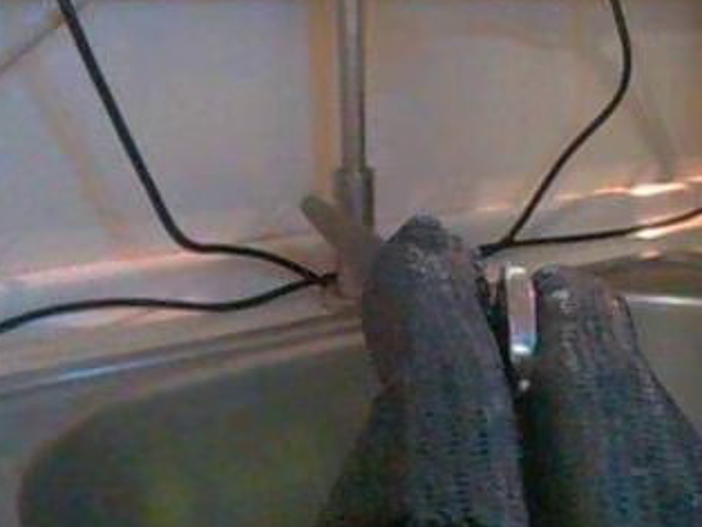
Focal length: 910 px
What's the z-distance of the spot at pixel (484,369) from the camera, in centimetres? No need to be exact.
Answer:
Roughly 7 centimetres from the viewpoint.
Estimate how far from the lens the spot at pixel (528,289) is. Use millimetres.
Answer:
91 millimetres from the camera.
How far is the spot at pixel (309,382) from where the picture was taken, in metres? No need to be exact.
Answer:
The depth is 0.53 metres.
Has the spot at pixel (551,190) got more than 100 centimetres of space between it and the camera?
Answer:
No.
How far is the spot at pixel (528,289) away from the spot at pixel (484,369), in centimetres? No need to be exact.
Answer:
2 centimetres
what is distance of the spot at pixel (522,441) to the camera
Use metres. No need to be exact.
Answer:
I'd say 0.08 metres.
